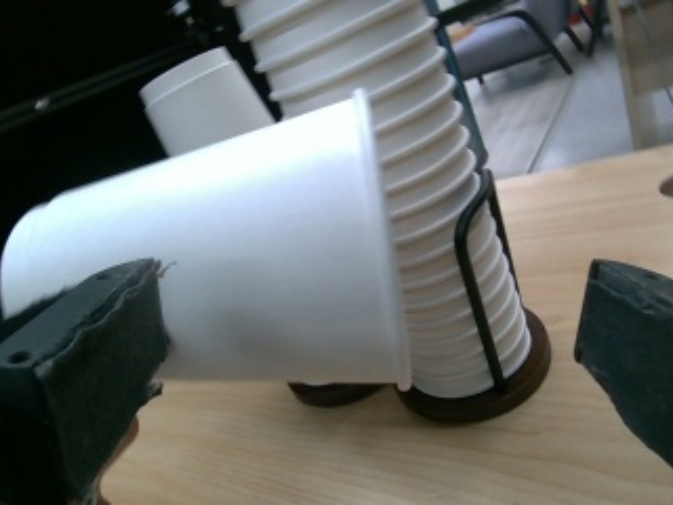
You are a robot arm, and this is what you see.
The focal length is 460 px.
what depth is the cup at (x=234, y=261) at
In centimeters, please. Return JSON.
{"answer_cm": 12.0}
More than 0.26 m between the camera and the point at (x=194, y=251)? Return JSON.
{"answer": false}
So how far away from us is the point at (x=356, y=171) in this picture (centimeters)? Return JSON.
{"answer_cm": 11.1}
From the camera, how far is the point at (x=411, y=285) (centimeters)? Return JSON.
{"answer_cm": 24.3}
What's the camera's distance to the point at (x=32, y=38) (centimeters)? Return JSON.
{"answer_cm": 105.8}
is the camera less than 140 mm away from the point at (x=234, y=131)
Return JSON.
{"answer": false}
